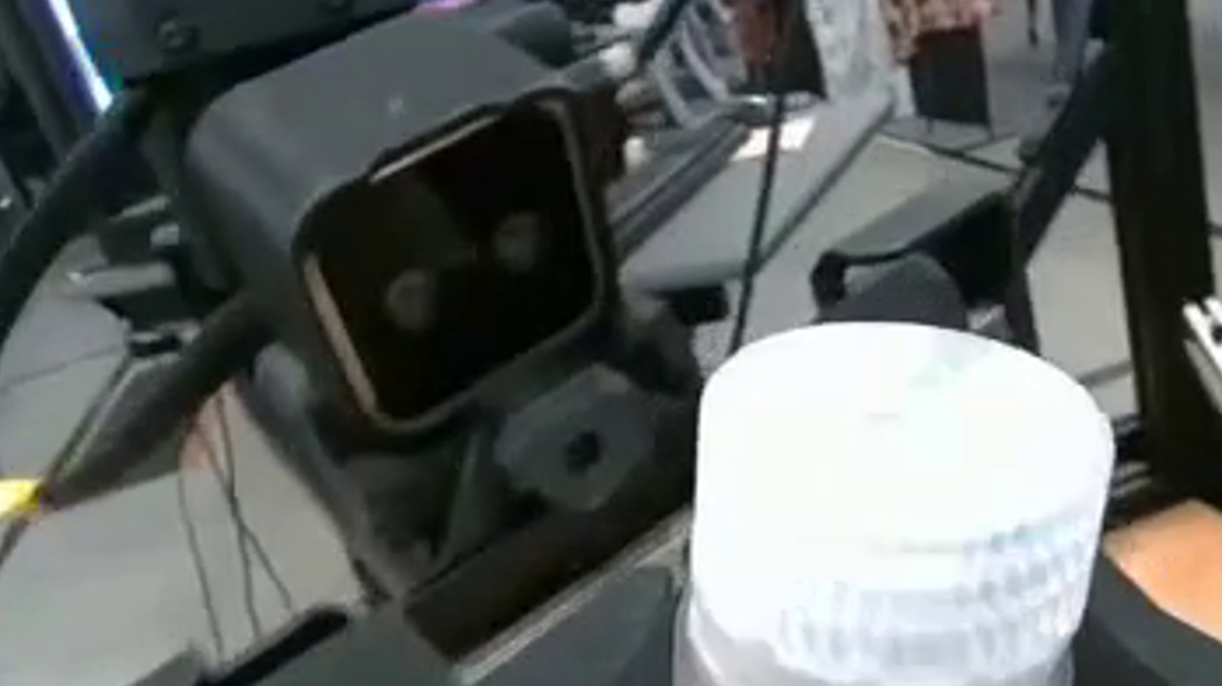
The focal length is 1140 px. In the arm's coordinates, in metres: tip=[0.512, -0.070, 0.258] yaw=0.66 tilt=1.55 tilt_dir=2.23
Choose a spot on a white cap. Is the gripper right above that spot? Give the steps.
White cap: pixel (905, 446)
Going straight down, the gripper lands at: (852, 635)
Offset right in the picture ≈ 0.008 m
Offset up in the picture ≈ -0.014 m, after correcting for the viewing angle (in raw pixels, the point is above the landing spot)
Picture right, in the arm's axes = (cos(yaw), sin(yaw)) = (cos(0.66), sin(0.66)) = (0.790, 0.613)
Picture up, in the arm's axes = (-sin(yaw), cos(yaw)) = (-0.613, 0.790)
Move = offset right × picture right + offset up × picture up = 0.008 × (0.790, 0.613) + (-0.014) × (-0.613, 0.790) = (0.015, -0.006) m
New position = tip + move = (0.512, -0.070) + (0.015, -0.006) = (0.527, -0.076) m
Distance to move = √(0.015² + (-0.006)²) = 0.016 m
Lined up (within 0.02 m)? 0.016 < 0.02, so yes
